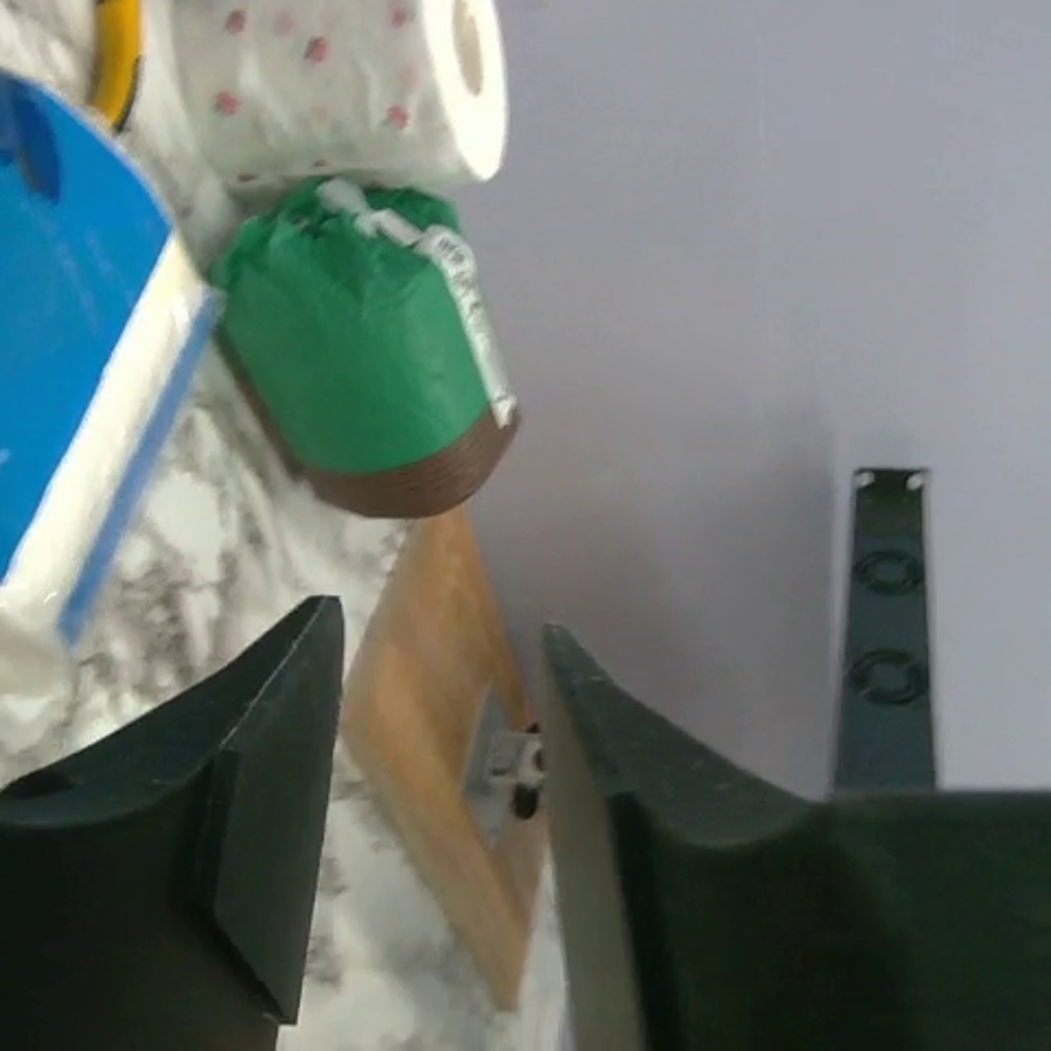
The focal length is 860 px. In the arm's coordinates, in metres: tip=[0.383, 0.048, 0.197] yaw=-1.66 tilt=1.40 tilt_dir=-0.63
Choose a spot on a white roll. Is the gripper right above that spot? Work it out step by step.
White roll: pixel (382, 93)
Spot straight below the gripper: (84, 644)
Error right in the image ≈ 0.147 m
Error up in the image ≈ 0.221 m
Image right, in the arm's axes = (cos(yaw), sin(yaw)) = (cos(-1.66), sin(-1.66)) = (-0.089, -0.996)
Image up, in the arm's axes = (-sin(yaw), cos(yaw)) = (0.996, -0.089)
Move = error right * image right + error up * image up = 0.147 * (-0.089, -0.996) + 0.221 * (0.996, -0.089) = (0.207, -0.166) m
Target = tip + move = (0.383, 0.048) + (0.207, -0.166) = (0.590, -0.118) m
Length of the move = sqrt(0.207^2 + (-0.166)^2) = 0.265 m
Lined up (within 0.02 m)? 0.265 >= 0.02, so no
